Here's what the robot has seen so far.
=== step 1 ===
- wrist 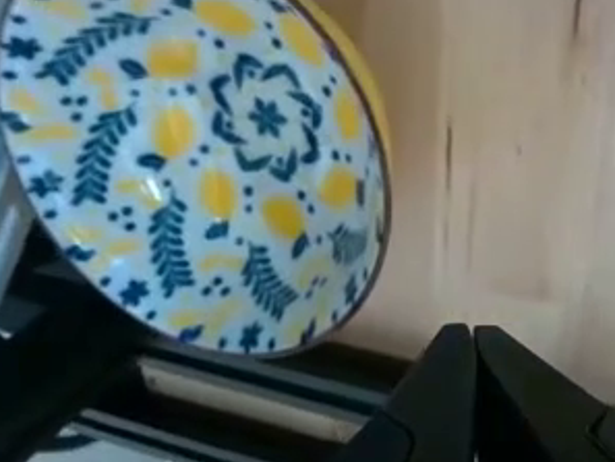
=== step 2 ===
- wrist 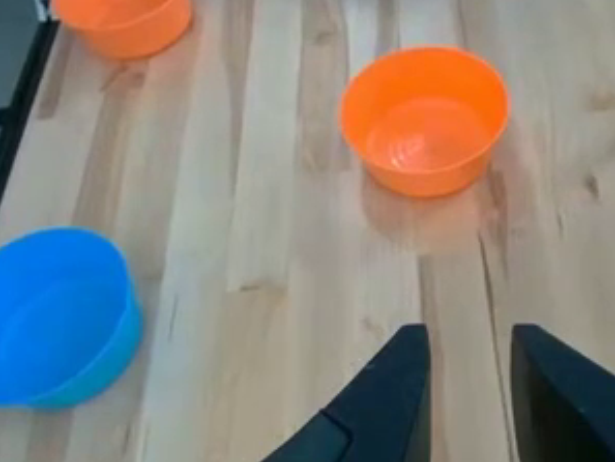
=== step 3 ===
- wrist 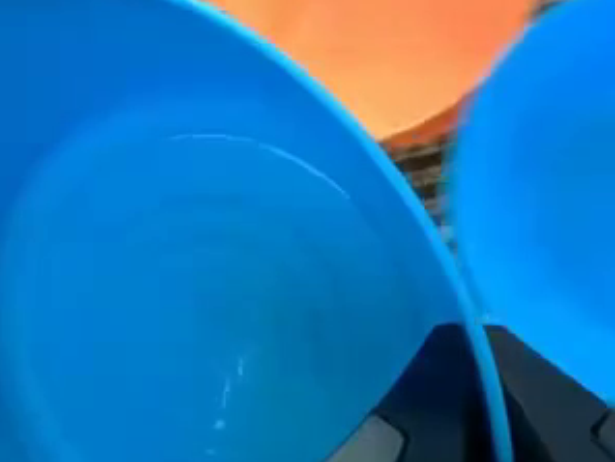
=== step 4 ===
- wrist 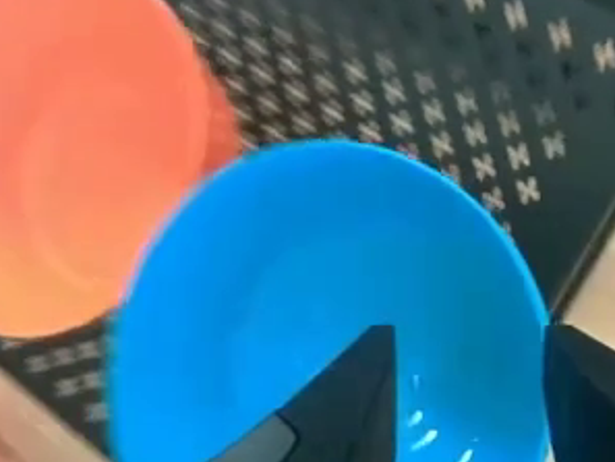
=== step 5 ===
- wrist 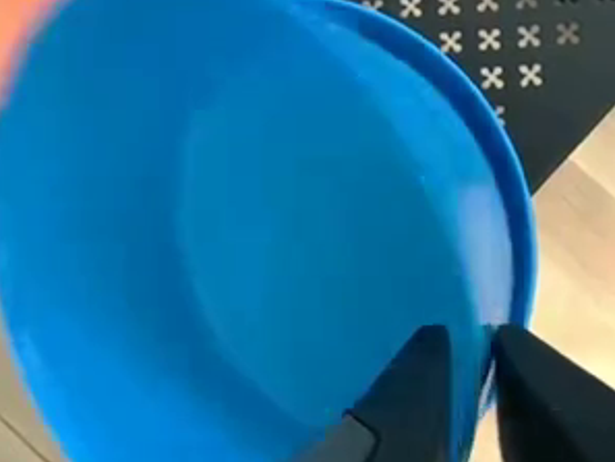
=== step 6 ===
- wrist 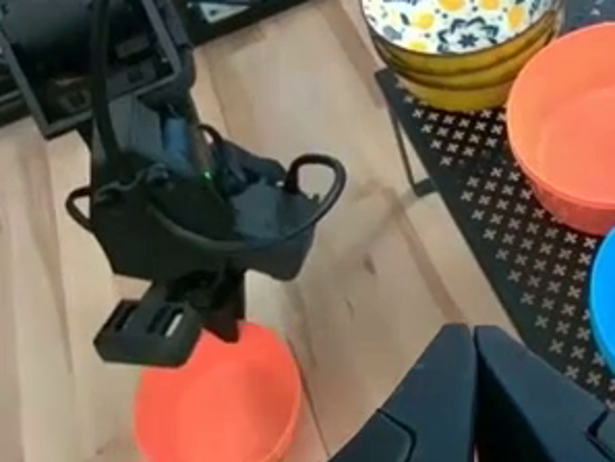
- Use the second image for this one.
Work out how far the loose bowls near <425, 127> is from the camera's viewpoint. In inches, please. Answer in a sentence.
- Looking through the camera, the loose bowls near <425, 127> are about 19.9 inches away.
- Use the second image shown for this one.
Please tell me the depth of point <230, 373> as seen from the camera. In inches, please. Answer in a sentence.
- From the lens, point <230, 373> is about 17.1 inches away.
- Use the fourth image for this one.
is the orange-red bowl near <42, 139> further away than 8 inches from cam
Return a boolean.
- True
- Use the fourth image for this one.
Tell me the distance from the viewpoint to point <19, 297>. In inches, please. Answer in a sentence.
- Looking through the camera, point <19, 297> is about 9.1 inches away.
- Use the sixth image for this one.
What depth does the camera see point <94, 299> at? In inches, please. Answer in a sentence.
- Point <94, 299> lies at roughly 24.6 inches from the camera.
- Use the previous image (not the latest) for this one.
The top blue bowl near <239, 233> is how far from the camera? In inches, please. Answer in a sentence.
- The distance between the lens and the top blue bowl near <239, 233> is 6.7 inches.
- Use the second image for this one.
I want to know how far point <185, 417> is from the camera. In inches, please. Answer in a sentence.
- Point <185, 417> lies at roughly 16.8 inches from the camera.
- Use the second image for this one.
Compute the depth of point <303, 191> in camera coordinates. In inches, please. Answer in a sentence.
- The photo places point <303, 191> at a depth of 19.8 inches.
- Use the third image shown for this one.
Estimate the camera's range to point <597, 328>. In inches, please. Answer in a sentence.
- Point <597, 328> lies at roughly 7.5 inches from the camera.
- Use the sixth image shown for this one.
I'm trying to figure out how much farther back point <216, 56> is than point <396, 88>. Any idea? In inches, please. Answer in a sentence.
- The depth of point <216, 56> exceeds that of point <396, 88> by 11.7 inches.
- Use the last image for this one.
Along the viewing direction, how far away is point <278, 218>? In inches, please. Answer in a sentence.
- The camera's distance to point <278, 218> comes out to 16.2 inches.
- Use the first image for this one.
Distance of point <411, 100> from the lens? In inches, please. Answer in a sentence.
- Point <411, 100> sits 8.1 inches from the camera.
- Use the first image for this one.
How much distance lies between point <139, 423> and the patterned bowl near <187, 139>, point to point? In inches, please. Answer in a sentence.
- Point <139, 423> and the patterned bowl near <187, 139> sit about 5.7 inches from each other.
